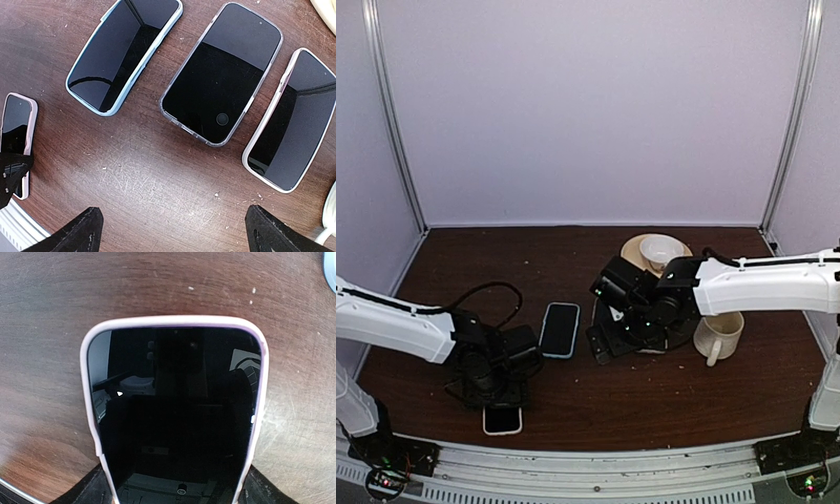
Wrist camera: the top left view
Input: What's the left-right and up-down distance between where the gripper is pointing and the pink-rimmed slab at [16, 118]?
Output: Needs 21.9 cm left and 2.1 cm up to point at the pink-rimmed slab at [16, 118].
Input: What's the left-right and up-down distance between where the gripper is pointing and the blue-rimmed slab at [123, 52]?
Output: Needs 5.0 cm left and 8.7 cm up to point at the blue-rimmed slab at [123, 52].
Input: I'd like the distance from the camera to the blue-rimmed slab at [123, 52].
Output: Somewhere near 16.9 cm.
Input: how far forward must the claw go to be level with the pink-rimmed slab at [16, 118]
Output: Approx. 10.9 cm.
